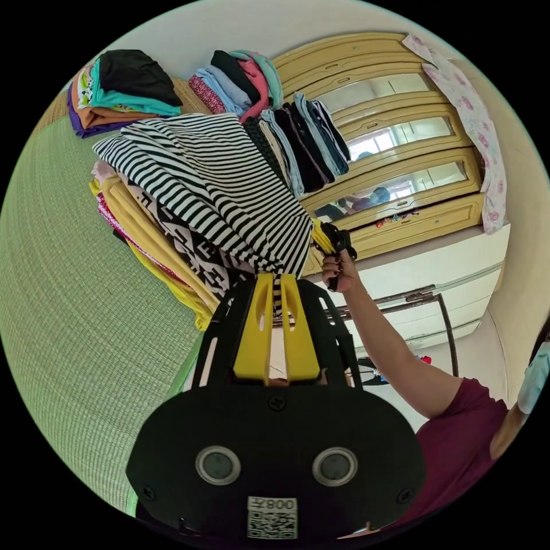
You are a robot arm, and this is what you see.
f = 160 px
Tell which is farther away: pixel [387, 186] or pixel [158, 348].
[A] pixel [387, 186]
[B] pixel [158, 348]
A
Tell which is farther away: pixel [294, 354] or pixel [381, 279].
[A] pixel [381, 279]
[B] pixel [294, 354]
A
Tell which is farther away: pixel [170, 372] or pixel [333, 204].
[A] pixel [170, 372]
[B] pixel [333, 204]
B
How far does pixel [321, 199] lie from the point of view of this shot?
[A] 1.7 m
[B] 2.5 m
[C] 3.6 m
A
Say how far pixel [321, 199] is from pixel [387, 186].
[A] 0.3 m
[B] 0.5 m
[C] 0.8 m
C
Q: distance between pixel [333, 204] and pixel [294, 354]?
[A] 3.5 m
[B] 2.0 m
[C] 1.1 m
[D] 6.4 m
B
